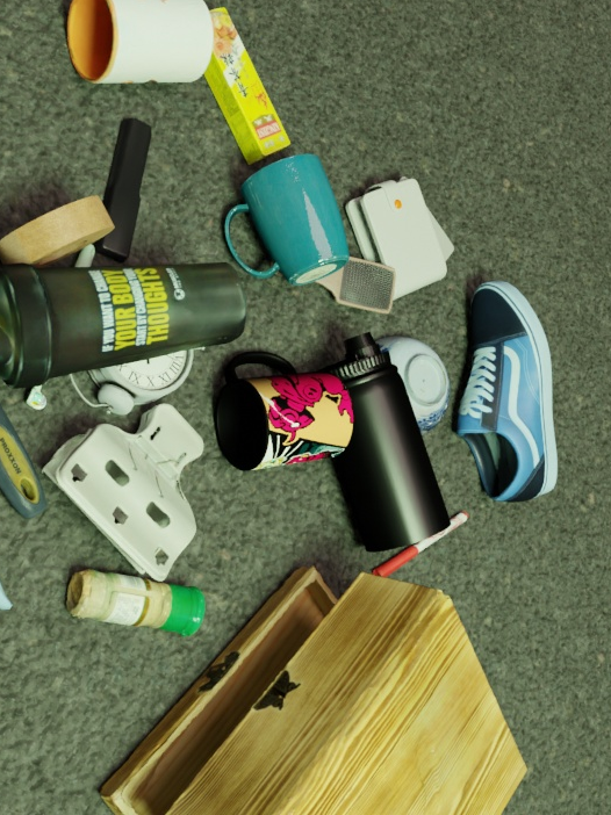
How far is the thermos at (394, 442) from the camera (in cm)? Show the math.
Opposite edges: (344, 341), (414, 544)
Physical size across the view ~ 20.6 cm
Size in pixels = sqrt((414 - 344)**2 + (544 - 341)**2) = 215 px
Focal length ~ 1070 px
Depth = focal length * physical size / size in pixels = 1070 * 20.6 / 215 = 102.5 cm
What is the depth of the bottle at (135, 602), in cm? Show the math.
Opposite edges: (66, 589), (205, 612)
Physical size across the view ~ 11.5 cm
Size in pixels = sqrt((205 - 66)**2 + (612 - 589)**2) = 141 px
Depth = focal length * physical size / size in pixels = 1070 * 11.5 / 141 = 87.3 cm
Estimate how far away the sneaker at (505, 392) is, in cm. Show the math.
Opposite edges: (495, 280), (509, 501)
Physical size across the view ~ 23.6 cm
Size in pixels = sqrt((509 - 495)**2 + (501 - 280)**2) = 221 px
Depth = focal length * physical size / size in pixels = 1070 * 23.6 / 221 = 114.3 cm
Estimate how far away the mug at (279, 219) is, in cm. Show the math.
Opposite edges: (294, 154), (294, 285)
Physical size across the view ~ 12.4 cm
Size in pixels = 285 - 154 = 131 px
Depth = focal length * physical size / size in pixels = 1070 * 12.4 / 131 = 101.3 cm
